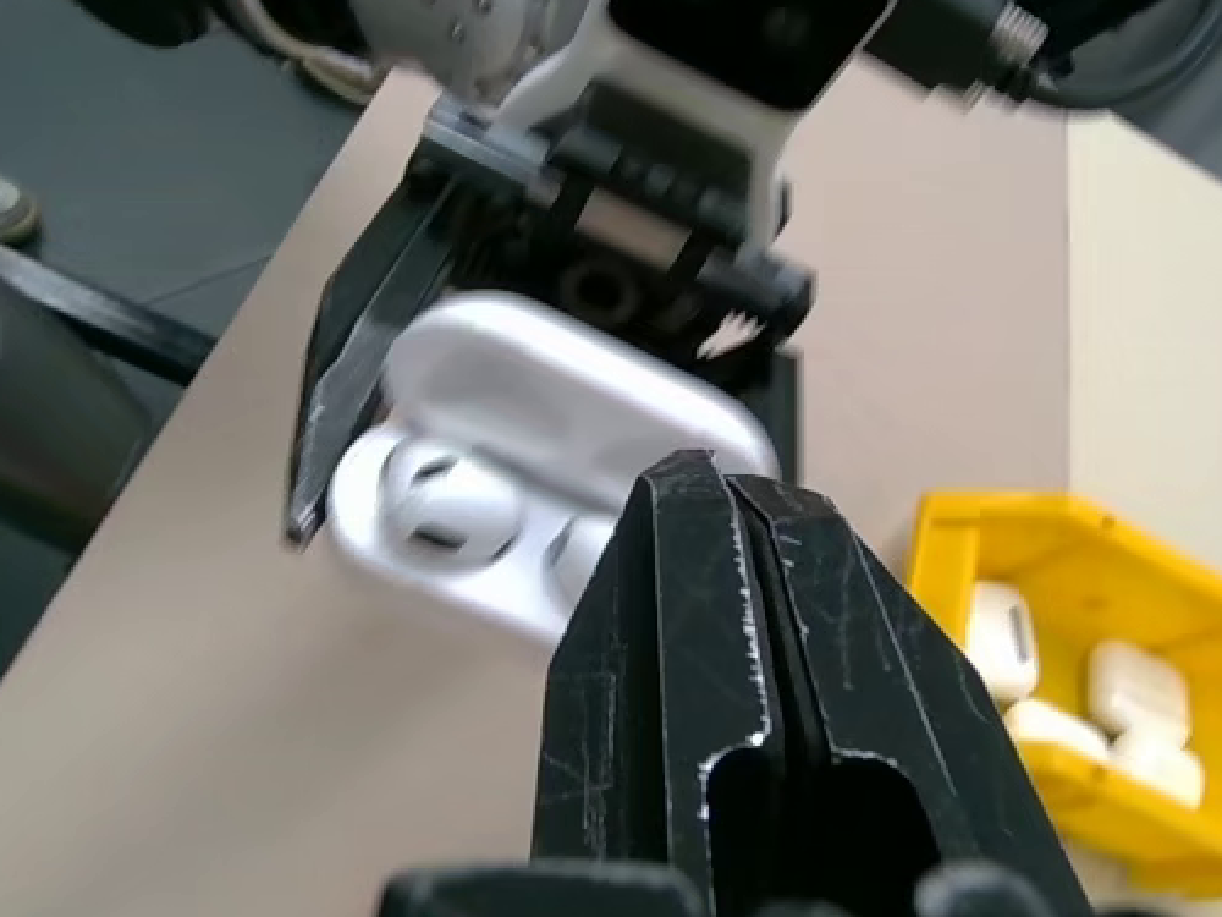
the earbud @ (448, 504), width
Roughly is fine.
2 centimetres

